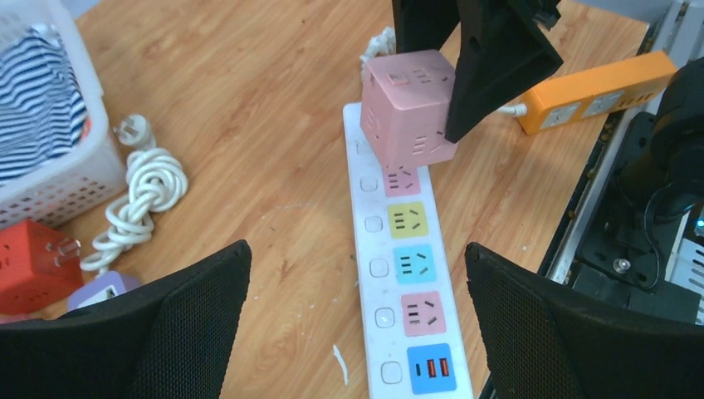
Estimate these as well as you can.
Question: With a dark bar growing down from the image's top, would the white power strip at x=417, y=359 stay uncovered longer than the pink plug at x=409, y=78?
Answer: yes

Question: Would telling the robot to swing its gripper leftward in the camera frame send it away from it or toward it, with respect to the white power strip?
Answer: away from it

